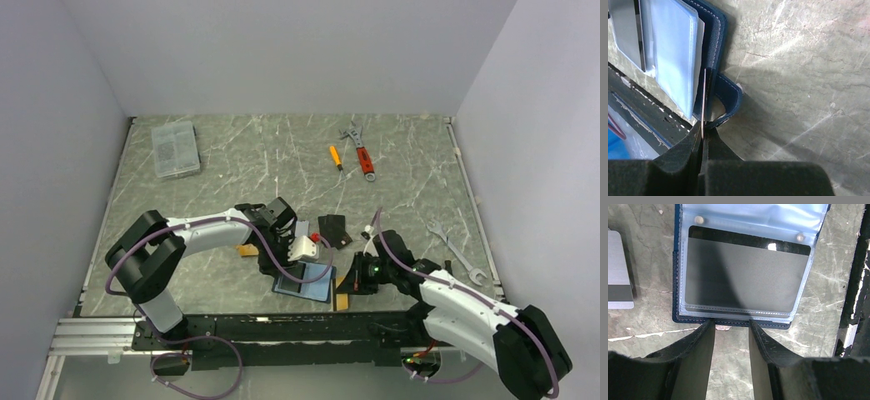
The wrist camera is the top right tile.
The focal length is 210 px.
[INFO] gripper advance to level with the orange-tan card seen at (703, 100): 1.4 centimeters.
